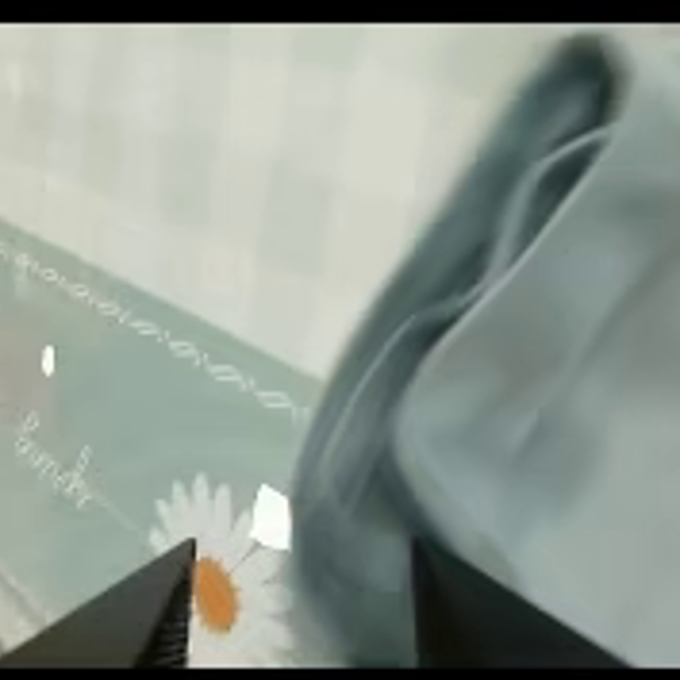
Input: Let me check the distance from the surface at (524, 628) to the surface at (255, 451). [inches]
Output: About 10.6 in apart.
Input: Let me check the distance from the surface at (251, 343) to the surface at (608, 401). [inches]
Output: About 6.9 in apart.
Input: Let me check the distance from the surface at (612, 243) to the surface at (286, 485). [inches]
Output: About 7.3 in apart.
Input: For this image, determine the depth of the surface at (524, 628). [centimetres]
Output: 14.5 cm.
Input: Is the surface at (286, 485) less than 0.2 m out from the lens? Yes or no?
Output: No
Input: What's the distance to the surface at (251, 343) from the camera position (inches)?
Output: The surface at (251, 343) sits about 15.8 in away.
